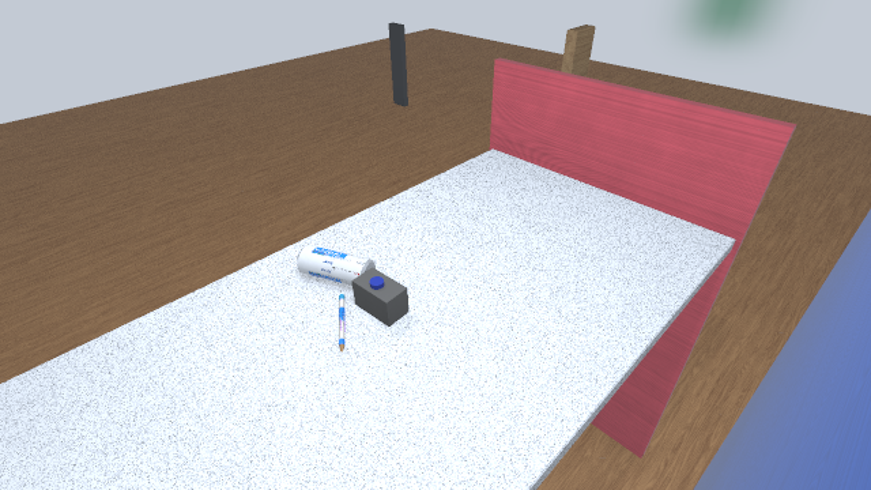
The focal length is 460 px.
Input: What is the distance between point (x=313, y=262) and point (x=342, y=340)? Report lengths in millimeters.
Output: 172
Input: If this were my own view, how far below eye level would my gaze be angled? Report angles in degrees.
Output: 36
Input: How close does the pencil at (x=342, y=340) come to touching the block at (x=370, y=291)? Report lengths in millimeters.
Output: 17
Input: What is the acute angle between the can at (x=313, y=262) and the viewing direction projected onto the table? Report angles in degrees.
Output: 69
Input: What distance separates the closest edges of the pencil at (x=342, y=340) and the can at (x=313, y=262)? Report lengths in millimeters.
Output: 21
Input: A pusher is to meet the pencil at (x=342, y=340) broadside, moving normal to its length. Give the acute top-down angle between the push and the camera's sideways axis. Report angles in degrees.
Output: 9
